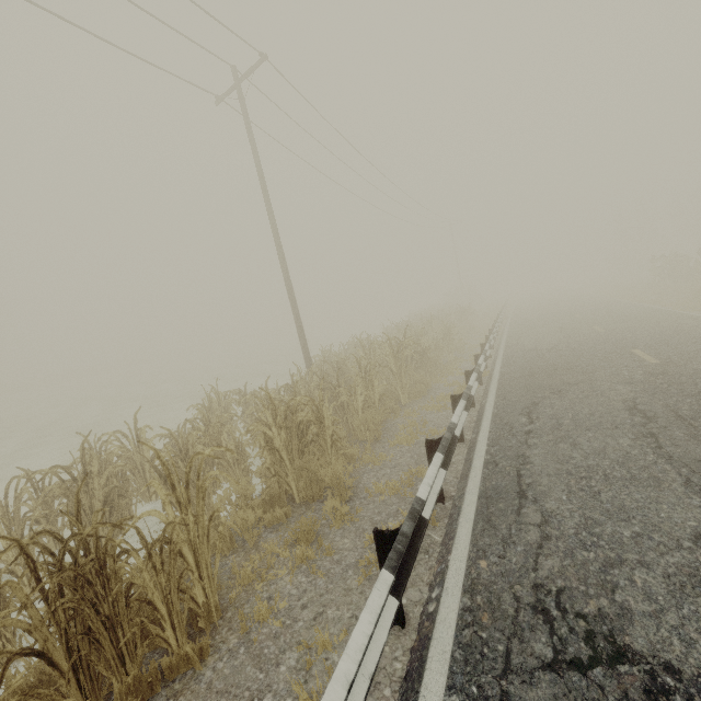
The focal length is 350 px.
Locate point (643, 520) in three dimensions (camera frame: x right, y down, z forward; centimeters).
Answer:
(292, 170, 349)

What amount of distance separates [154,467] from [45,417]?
26219 mm

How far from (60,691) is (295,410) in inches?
145

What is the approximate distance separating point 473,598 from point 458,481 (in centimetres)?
224

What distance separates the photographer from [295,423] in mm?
5488

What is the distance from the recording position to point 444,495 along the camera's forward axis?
4.77m

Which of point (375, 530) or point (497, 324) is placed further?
point (497, 324)

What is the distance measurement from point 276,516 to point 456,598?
2.81m

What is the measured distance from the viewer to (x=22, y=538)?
15.6 feet

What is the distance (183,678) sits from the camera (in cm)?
299

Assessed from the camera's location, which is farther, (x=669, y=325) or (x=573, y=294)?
(x=573, y=294)

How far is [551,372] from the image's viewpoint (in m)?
9.38

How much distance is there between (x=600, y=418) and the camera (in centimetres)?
597

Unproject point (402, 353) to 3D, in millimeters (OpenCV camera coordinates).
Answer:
(1433, 75, 9656)

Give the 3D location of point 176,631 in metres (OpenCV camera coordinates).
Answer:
(-1.57, 2.53, 3.16)

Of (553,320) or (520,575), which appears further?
(553,320)

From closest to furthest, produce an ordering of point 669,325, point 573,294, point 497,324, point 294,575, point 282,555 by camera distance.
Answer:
1. point 294,575
2. point 282,555
3. point 669,325
4. point 497,324
5. point 573,294

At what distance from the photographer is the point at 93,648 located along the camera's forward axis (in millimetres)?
3014

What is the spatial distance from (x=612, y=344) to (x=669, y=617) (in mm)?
10755

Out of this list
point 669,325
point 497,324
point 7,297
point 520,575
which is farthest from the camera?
point 7,297

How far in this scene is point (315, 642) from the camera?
9.98 ft
